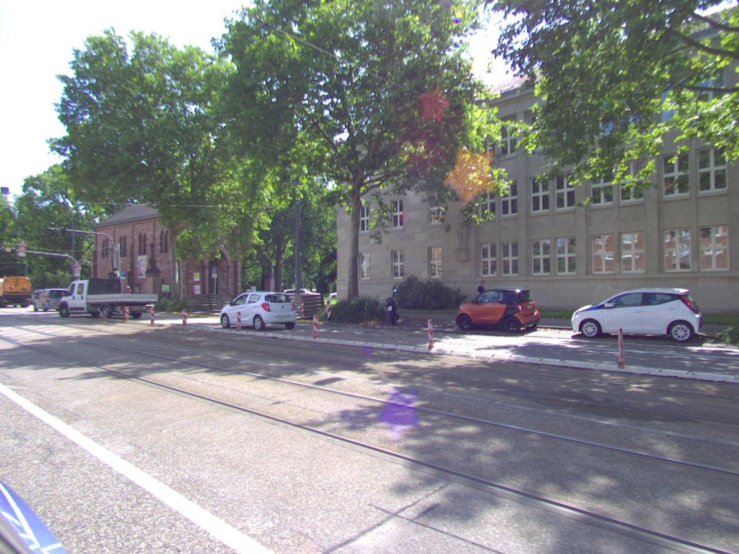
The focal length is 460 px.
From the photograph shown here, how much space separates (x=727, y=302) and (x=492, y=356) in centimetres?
1659

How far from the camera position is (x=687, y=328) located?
12.3 metres

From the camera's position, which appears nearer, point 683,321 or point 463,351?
point 463,351

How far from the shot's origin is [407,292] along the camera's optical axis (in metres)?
28.0

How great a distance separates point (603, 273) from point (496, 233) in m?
6.45

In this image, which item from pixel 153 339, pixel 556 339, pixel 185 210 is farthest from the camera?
pixel 185 210

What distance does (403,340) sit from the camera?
550 inches

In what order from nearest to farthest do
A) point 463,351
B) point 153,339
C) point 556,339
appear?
point 463,351
point 556,339
point 153,339

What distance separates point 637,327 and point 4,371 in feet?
50.0

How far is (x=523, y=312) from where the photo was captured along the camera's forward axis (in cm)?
1579

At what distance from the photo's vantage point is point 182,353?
11.3 m

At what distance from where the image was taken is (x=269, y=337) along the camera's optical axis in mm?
14709

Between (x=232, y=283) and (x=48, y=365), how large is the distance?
48.0 m

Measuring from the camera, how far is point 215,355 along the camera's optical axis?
35.4 feet

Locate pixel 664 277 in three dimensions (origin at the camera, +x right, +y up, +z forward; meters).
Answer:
(13.85, -0.01, 21.36)

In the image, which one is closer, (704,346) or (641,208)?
(704,346)

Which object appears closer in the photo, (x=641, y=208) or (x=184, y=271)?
(x=641, y=208)

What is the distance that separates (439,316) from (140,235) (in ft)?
147

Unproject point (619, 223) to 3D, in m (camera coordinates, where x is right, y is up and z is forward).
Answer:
(12.65, 2.60, 23.06)

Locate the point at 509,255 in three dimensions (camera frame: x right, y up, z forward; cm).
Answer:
(1021, 148, 3337)

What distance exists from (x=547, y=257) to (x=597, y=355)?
16829mm

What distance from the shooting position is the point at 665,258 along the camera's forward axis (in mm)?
21800

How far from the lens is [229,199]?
35212 millimetres
